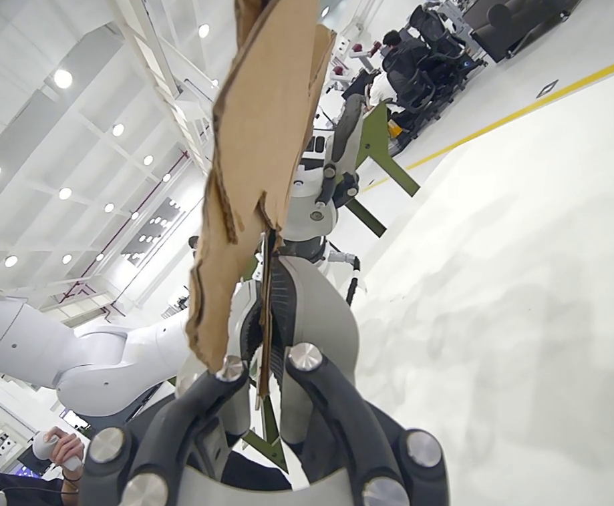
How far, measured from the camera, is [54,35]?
315.5 cm

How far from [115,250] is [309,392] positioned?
6.98m

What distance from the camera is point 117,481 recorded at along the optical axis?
0.06 m

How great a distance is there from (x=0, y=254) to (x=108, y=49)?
3484 millimetres

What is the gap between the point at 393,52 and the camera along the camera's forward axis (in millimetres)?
4047

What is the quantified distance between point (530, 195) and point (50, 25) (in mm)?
4538

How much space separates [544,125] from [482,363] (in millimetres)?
360

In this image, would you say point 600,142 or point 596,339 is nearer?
point 596,339

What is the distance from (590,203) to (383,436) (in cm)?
32.4

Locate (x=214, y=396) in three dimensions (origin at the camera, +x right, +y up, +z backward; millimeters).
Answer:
(-24, -37, -77)

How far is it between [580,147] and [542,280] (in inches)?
7.20

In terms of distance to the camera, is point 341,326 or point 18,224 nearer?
point 341,326

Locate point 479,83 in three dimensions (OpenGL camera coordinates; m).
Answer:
(1.973, 1.956, -3.989)

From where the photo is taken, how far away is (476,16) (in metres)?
3.60

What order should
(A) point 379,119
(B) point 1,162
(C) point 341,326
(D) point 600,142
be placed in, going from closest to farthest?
(C) point 341,326 → (D) point 600,142 → (A) point 379,119 → (B) point 1,162

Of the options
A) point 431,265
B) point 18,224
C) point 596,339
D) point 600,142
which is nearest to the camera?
point 596,339

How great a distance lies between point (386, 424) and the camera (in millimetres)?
78

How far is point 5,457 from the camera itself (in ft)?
11.39

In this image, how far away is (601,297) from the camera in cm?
22.2

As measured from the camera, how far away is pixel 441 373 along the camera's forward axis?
0.937 feet

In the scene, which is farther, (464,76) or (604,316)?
(464,76)

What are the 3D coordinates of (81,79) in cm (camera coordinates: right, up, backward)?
(-286.0, 219.7, -385.6)

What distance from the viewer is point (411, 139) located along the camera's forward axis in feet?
14.83
